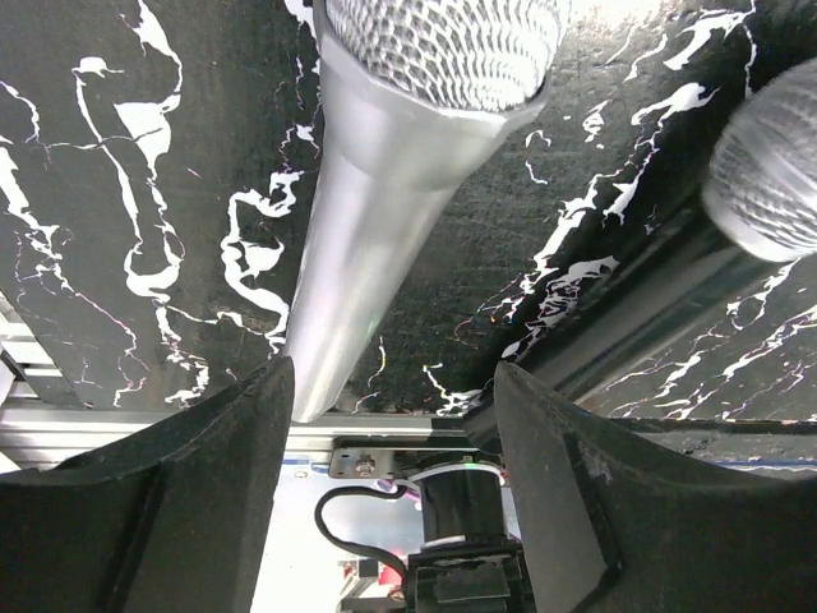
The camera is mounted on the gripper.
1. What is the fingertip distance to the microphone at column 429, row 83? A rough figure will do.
8 centimeters.
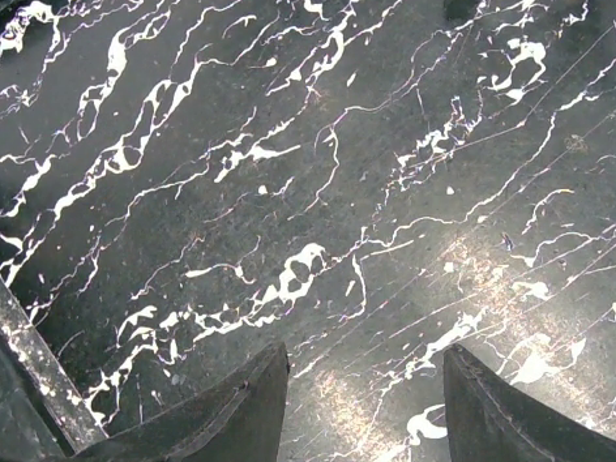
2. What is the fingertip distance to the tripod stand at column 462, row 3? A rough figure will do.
27 centimeters.
